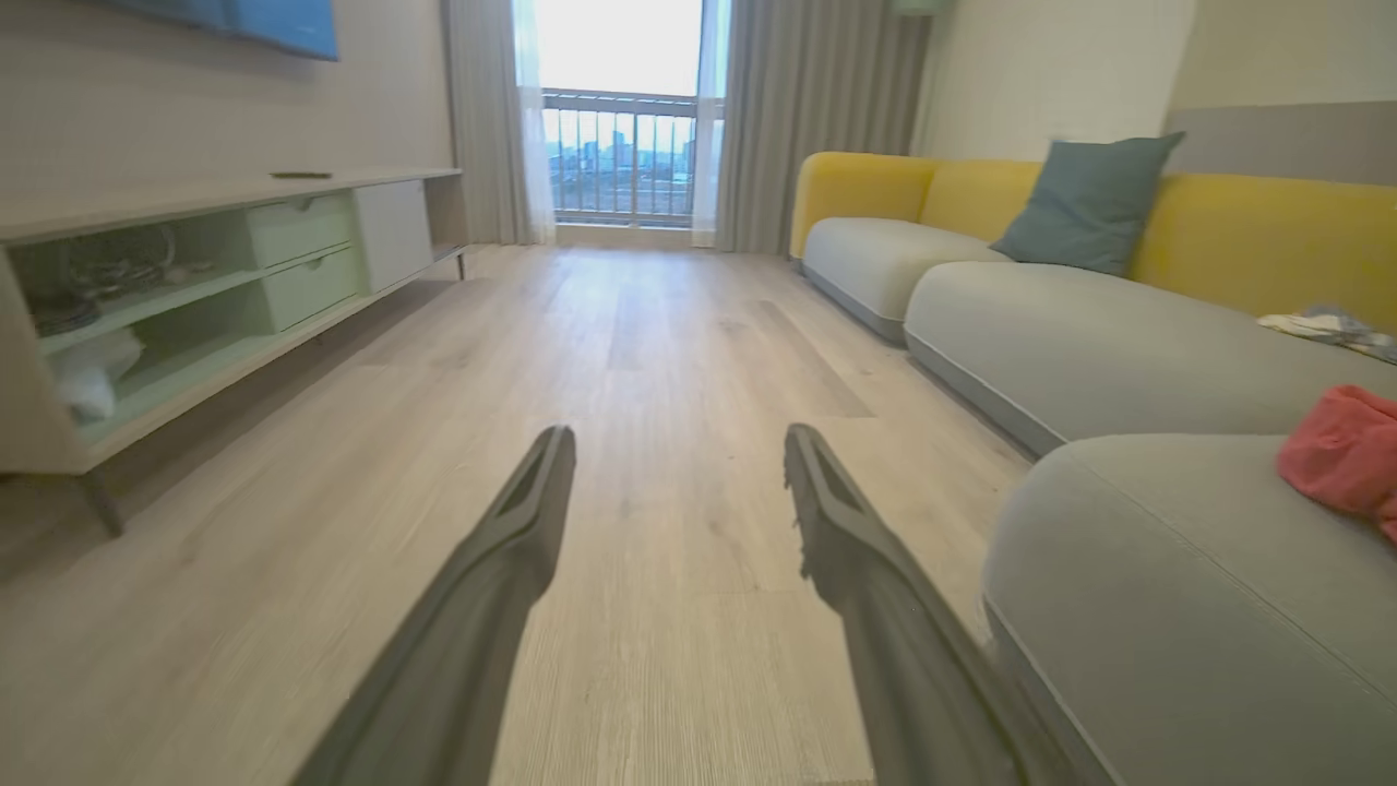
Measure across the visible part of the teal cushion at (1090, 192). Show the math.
Physical size ~ 36.9 cm
Opposite edges: (1042, 170), (1146, 218)
Apparent size = sqrt((1146 - 1042)**2 + (218 - 170)**2) = 115 px
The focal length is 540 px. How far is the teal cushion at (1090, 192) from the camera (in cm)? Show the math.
Depth = focal length * physical size / apparent size = 540 * 36.9 / 115 = 173.3 cm
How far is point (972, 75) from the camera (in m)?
2.83
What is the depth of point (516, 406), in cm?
135.9
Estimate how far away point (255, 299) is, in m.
1.18
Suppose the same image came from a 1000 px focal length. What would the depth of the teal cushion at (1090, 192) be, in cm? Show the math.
Depth = focal length * physical size / apparent size = 1000 * 36.9 / 115 = 320.9 cm
